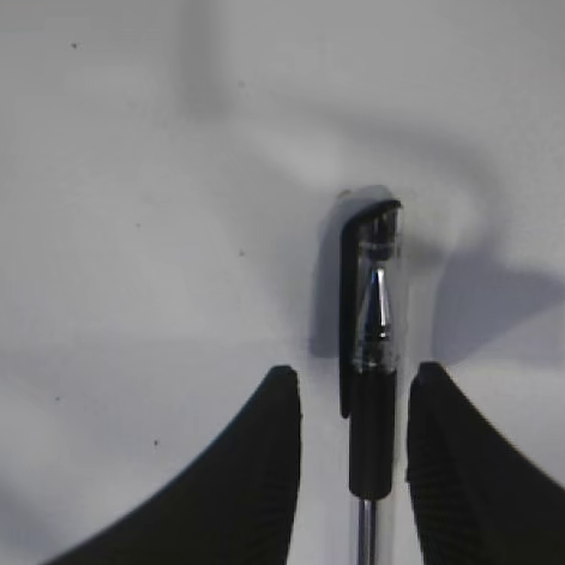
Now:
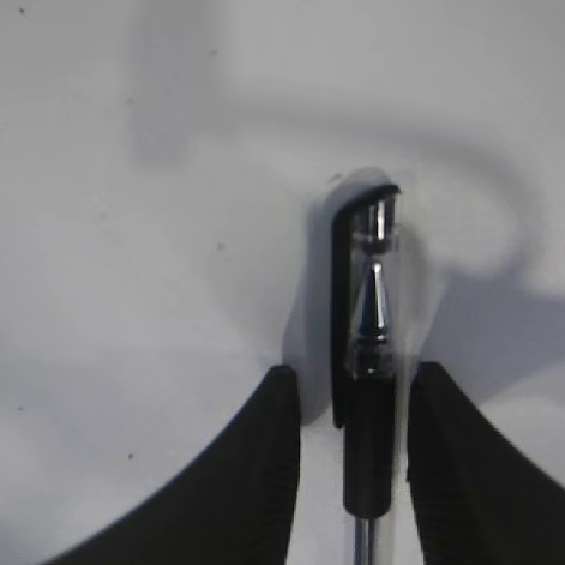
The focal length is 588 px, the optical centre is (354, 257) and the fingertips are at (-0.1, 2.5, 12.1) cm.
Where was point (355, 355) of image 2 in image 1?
[361, 351]
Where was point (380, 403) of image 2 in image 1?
[382, 395]
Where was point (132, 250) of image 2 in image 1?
[165, 252]
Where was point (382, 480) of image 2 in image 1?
[384, 464]
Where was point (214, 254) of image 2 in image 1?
[238, 260]
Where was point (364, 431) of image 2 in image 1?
[367, 418]
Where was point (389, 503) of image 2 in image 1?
[390, 487]
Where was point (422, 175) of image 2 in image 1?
[421, 189]
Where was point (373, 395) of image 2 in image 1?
[375, 387]
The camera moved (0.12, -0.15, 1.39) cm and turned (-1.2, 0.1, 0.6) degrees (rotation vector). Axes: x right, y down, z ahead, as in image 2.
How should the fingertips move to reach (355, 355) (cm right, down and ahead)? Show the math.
Match in image 1: (361, 351)
Lens distortion: small
Corrected for the turn = (361, 351) rotated by (1.2, -0.1, -0.6) degrees = (361, 338)
Parallax in y = 338 − 355 = -17 px
Pixels from centre = 338 − 257 = 81 px
Depth = (focal length × move down − pixels from centre × move ahead) ÷ parallax = (588 × (-0.15) − 81 × 1.39) ÷ (-17) = (-88.2 − 112.59) ÷ (-17) = -200.79 ÷ (-17) = 11.8 cm
Right of the camera = (x − centre x) × depth ÷ focal length = (355 − 354) × 11.8 ÷ 588 = 0.0 cm
Down from the camera = (y − centre y) × depth ÷ focal length = (355 − 257) × 11.8 ÷ 588 = 2.0 cm
Offset = (right, down, depth) − fingertips = (0.0, 2.0, 11.8) − (-0.1, 2.5, 12.1) = (0.1, -0.5, -0.3) cm
If I closed now, would that point be between the fingertips? yes
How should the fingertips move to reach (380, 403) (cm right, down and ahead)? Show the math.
Match in image 1: (382, 395)
Lens distortion: small
Corrected for the turn = (382, 395) rotated by (1.2, -0.1, -0.6) degrees = (382, 382)
Parallax in y = 382 − 403 = -21 px
Pixels from centre = 382 − 257 = 125 px
Depth = (focal length × move down − pixels from centre × move ahead) ÷ parallax = (588 × (-0.15) − 125 × 1.39) ÷ (-21) = (-88.2 − 173.75) ÷ (-21) = -261.95 ÷ (-21) = 12.5 cm
Right of the camera = (x − centre x) × depth ÷ focal length = (380 − 354) × 12.5 ÷ 588 = 0.6 cm
Down from the camera = (y − centre y) × depth ÷ focal length = (403 − 257) × 12.5 ÷ 588 = 3.1 cm
Offset = (right, down, depth) − fingertips = (0.6, 3.1, 12.5) − (-0.1, 2.5, 12.1) = (0.7, 0.6, 0.4) cm
If I closed now, would that point be between the fingertips? yes
